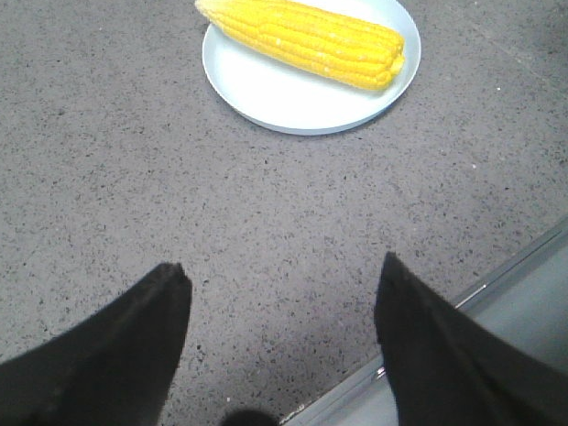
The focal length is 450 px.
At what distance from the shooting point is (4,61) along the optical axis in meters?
0.41

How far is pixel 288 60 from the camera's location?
36.5cm

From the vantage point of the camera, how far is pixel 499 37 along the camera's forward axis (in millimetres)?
397

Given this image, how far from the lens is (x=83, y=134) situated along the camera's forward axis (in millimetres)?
365

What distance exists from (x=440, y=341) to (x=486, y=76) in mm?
350

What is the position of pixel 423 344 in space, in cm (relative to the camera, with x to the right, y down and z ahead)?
(2.8, 2.7, 9.4)

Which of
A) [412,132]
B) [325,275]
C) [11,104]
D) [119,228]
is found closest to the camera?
[325,275]

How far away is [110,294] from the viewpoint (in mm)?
301

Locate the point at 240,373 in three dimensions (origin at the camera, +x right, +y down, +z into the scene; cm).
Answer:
(-2.6, 9.6, 27.4)

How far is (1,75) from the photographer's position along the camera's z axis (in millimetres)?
401

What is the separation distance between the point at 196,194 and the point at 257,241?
61 mm

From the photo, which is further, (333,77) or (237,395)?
(333,77)

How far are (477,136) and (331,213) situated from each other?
132mm

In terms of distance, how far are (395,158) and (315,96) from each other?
3.34 inches

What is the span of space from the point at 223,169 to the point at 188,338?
4.97 inches

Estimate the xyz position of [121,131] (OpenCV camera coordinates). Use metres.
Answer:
(-0.132, -0.066, 0.365)

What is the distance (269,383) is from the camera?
271 millimetres

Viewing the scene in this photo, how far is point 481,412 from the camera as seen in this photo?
2.83 inches

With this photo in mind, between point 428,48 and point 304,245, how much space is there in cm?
22.0

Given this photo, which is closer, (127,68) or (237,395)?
(237,395)

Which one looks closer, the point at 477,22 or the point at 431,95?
the point at 431,95

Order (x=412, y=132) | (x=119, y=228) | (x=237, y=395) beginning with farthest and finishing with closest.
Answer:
1. (x=412, y=132)
2. (x=119, y=228)
3. (x=237, y=395)

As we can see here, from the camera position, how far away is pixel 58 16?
1.429 ft
